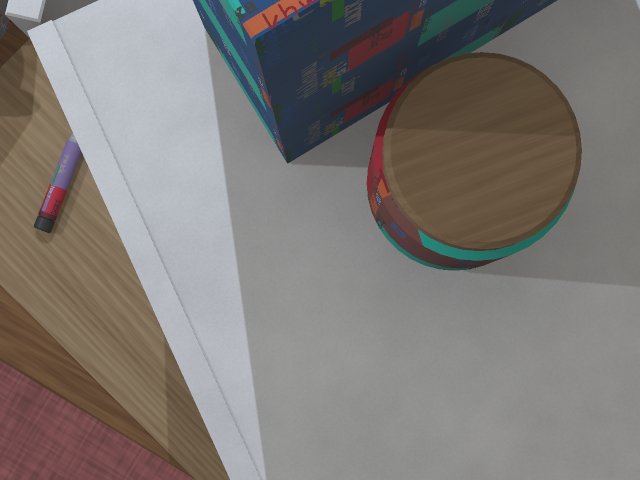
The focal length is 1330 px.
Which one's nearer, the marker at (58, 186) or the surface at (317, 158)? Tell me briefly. It looks like the surface at (317, 158) is nearer.
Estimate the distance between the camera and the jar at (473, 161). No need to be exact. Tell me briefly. 40 cm.
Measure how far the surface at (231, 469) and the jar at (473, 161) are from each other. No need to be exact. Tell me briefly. Close to 17 cm.
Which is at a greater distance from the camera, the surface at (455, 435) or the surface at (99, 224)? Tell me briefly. That would be the surface at (99, 224).
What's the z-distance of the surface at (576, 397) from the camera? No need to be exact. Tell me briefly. The depth is 50 cm.
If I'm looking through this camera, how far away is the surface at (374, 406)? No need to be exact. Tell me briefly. It's roughly 50 cm from the lens.
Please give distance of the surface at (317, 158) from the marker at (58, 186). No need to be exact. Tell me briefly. My estimate is 47 cm.
